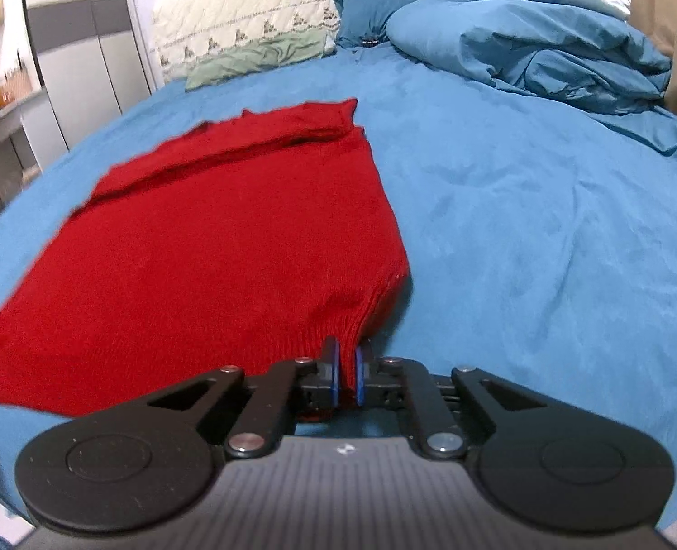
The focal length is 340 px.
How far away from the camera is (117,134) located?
823mm

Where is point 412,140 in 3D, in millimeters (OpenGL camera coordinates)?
(82, 151, -348)

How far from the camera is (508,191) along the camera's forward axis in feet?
0.826

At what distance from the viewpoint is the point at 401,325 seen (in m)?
0.172

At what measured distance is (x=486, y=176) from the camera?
0.894ft

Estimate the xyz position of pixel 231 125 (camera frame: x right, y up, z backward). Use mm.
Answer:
(-185, 258, -520)

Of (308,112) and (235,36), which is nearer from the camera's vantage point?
(308,112)

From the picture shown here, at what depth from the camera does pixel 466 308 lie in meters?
0.174

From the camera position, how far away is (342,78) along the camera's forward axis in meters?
0.701

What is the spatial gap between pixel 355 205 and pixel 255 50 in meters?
1.295

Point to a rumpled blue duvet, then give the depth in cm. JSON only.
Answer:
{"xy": [544, 59], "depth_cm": 40.5}

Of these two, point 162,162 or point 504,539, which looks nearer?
point 504,539

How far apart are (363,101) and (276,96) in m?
0.276

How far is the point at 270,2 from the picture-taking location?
1.250 metres

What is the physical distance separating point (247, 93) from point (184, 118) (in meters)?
0.184

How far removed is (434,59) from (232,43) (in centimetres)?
131.8

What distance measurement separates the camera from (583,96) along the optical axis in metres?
0.410

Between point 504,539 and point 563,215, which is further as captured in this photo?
point 563,215
